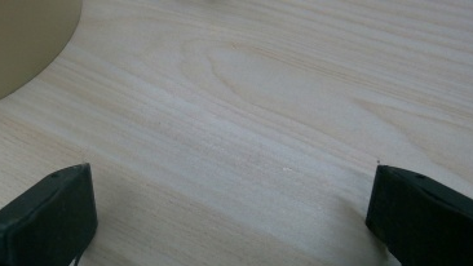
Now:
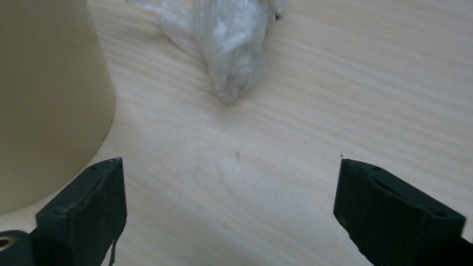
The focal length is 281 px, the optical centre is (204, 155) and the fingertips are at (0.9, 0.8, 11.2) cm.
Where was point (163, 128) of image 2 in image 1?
[141, 24]
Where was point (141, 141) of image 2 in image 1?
[115, 38]
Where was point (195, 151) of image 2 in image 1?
[182, 44]
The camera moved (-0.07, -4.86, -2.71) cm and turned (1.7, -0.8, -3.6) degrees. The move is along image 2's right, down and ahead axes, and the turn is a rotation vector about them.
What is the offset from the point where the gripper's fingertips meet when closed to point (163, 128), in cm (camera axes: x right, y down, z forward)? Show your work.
Same point in image 1: (141, 24)
Lens distortion: small
Corrected for the turn = (141, 24) rotated by (-1.7, 0.8, 3.6) degrees = (154, 31)
Parallax in y = 31 - 128 = -97 px
Pixels from centre = 31 - 155 = -124 px
Depth = (focal length * move down - pixels from centre * move ahead) / parallax = (281 * (-4.86) - (-124) * (-2.71)) / (-97) = (-1365.66 - 336.04) / (-97) = -1701.7 / (-97) = 17.5 cm
Right of the camera = (x - centre x) * depth / focal length = (163 - 204) * 17.5 / 281 = -2.6 cm
Down from the camera = (y - centre y) * depth / focal length = (128 - 155) * 17.5 / 281 = -1.7 cm
From the fingertips = (right, down, depth) - fingertips = (-2.6, -1.7, 17.5) - (0.9, 0.8, 11.2) = (-3.5, -2.5, 6.3) cm
If I closed now, would that point be between the fingertips? no
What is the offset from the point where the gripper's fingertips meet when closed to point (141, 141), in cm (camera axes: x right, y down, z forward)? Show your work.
Same point in image 1: (115, 38)
Lens distortion: small
Corrected for the turn = (115, 38) rotated by (-1.7, 0.8, 3.6) degrees = (127, 43)
Parallax in y = 43 - 141 = -98 px
Pixels from centre = 43 - 155 = -112 px
Depth = (focal length * move down - pixels from centre * move ahead) / parallax = (281 * (-4.86) - (-112) * (-2.71)) / (-98) = (-1365.66 - 303.52) / (-98) = -1669.18 / (-98) = 17.0 cm
Right of the camera = (x - centre x) * depth / focal length = (141 - 204) * 17.0 / 281 = -3.8 cm
Down from the camera = (y - centre y) * depth / focal length = (141 - 155) * 17.0 / 281 = -0.8 cm
From the fingertips = (right, down, depth) - fingertips = (-3.8, -0.8, 17.0) - (0.9, 0.8, 11.2) = (-4.7, -1.6, 5.8) cm
If I closed now, would that point be between the fingertips? no
